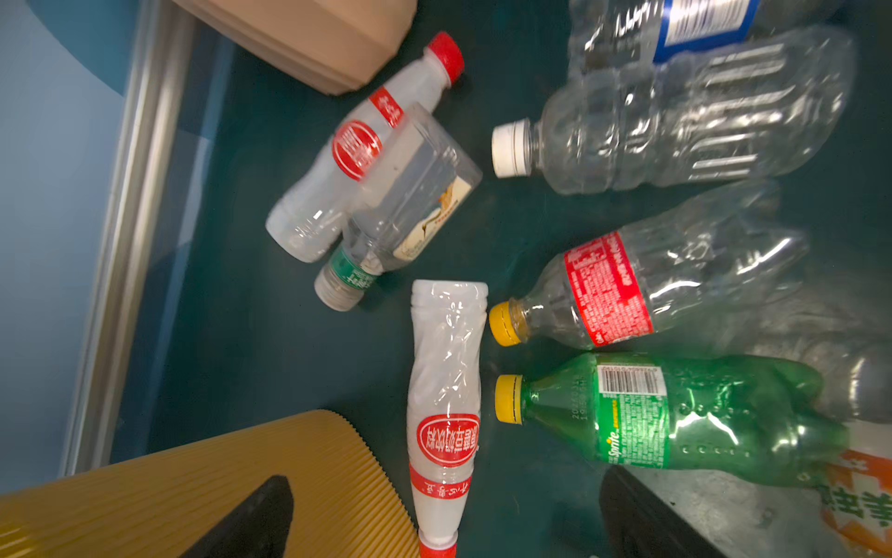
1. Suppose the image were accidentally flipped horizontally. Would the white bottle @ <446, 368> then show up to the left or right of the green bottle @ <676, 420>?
right
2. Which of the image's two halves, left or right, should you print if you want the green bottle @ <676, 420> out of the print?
left
